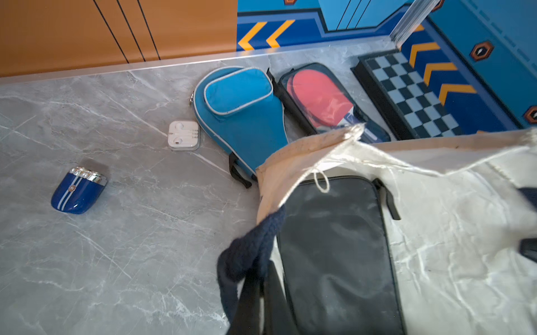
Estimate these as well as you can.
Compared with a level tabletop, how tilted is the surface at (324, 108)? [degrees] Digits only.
5
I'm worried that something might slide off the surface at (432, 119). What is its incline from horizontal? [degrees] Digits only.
1
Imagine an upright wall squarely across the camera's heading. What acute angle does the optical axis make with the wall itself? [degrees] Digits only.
24
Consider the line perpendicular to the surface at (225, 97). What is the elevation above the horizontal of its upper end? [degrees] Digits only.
85
